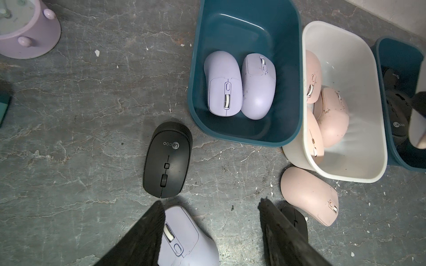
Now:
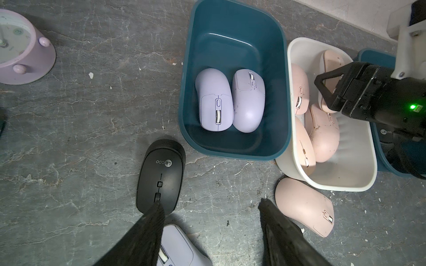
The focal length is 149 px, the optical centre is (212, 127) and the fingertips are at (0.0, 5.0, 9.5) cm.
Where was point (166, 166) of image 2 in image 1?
[173, 148]
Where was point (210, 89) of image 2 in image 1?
[220, 72]
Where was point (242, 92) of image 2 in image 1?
[252, 77]
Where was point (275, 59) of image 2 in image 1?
[288, 44]
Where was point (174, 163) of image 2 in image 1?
[182, 145]
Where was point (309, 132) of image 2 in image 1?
[318, 116]
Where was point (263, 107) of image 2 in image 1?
[273, 94]
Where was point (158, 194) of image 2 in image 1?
[165, 175]
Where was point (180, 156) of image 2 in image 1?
[187, 139]
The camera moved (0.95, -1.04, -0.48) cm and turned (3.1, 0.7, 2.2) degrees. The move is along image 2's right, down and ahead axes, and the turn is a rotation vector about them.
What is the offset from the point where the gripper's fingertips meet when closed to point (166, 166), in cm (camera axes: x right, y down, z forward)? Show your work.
In image 1: (173, 148)
Lens distortion: small
Corrected for the turn = (173, 148) rotated by (-3.1, -0.7, -2.2) degrees = (172, 158)
Shift in y = 158 - 166 = -8 px, too small to triangulate
Depth by eye ≈ 20.3 cm
Right of the camera ≈ -6.3 cm
Down from the camera ≈ 5.0 cm
Offset = (right, down, depth) - fingertips = (-6.3, 5.0, 20.3) - (0.0, 5.0, 9.5) = (-6.3, 0.0, 10.8) cm
Between the fingers? no
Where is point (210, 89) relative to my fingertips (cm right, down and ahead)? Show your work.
In image 1: (220, 72)
Lens distortion: small
Corrected for the turn = (220, 72) rotated by (-3.1, -0.7, -2.2) degrees = (216, 81)
Shift in y = 81 - 89 = -8 px, too small to triangulate
Depth by eye ≈ 23.7 cm
Right of the camera ≈ -0.3 cm
Down from the camera ≈ -5.6 cm
Offset = (right, down, depth) - fingertips = (-0.3, -5.6, 23.7) - (0.0, 5.0, 9.5) = (-0.3, -10.6, 14.2) cm
Between the fingers? no
